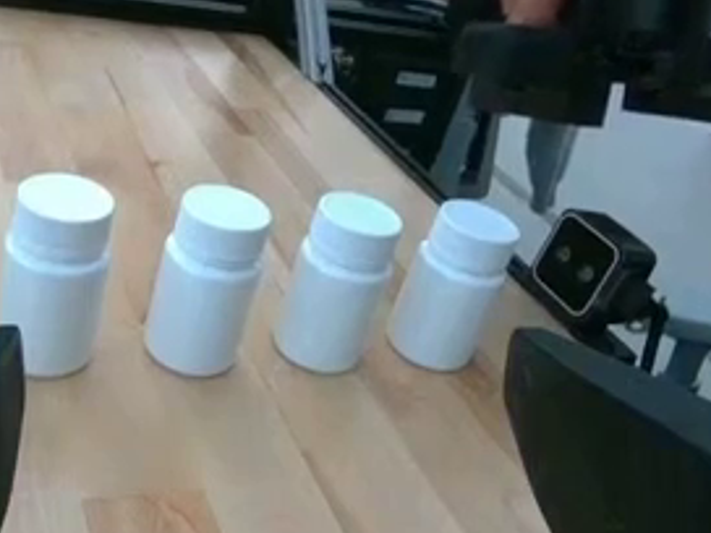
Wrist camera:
1. How far into the scene is the table at (396, 497), counting from the camera (m)?
Roughly 0.330m.
2. Please tell me the depth of the point at (341, 14) as seen from the camera. (Unit: m)
Roughly 0.911m.
3. Give me the depth of the point at (317, 476). (Unit: m)
Roughly 0.325m.
4. between the point at (19, 249) and the point at (278, 244) which is further from camera
The point at (278, 244).
5. distance from the table at (396, 497) to the point at (487, 521) (m)?
Roughly 0.036m.
6. So how far away from us is the point at (487, 521) in this picture (m)?
Roughly 0.338m.
7. 0.2m — is the point at (555, 280) closer than that to the camera? True or false?
False.
